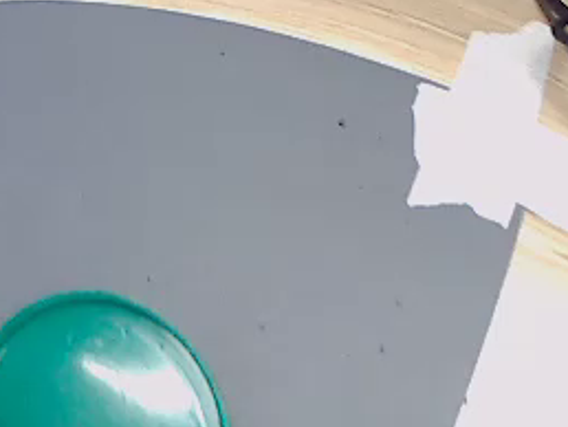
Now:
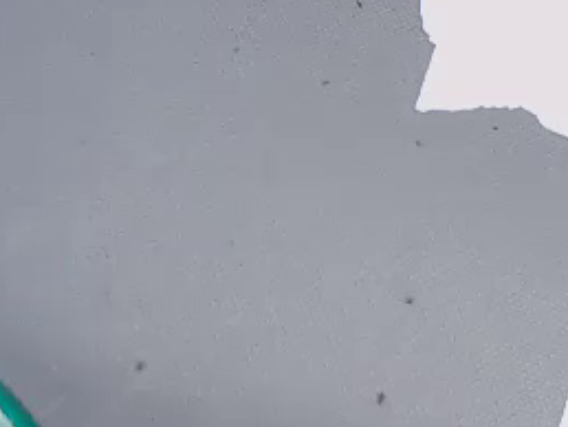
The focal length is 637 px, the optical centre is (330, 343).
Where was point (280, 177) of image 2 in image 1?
[335, 238]
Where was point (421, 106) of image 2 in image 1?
[410, 202]
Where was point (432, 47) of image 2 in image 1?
[419, 167]
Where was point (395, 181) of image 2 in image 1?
[393, 244]
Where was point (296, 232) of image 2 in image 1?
[342, 267]
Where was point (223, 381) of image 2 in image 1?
[303, 338]
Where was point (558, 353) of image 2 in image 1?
[474, 335]
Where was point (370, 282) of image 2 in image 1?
[378, 294]
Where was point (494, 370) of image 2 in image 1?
[439, 341]
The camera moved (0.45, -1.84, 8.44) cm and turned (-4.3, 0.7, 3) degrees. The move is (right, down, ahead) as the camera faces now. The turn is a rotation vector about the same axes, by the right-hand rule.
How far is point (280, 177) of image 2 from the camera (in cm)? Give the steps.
Match in image 1: (335, 238)
Lens distortion: too large to triangulate
Depth ≈ 8.4 cm
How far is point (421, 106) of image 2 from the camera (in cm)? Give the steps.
Match in image 1: (410, 202)
Lens distortion: too large to triangulate
Depth ≈ 8.7 cm
